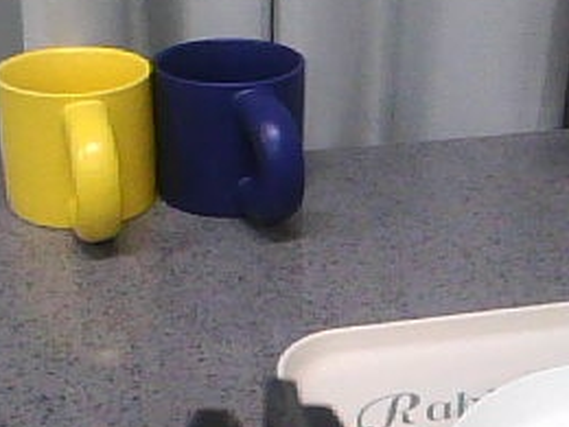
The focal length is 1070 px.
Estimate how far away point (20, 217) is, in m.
0.62
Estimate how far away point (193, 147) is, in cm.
60.0
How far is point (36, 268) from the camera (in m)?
0.56
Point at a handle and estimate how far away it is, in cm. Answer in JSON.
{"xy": [88, 123], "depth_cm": 55.7}
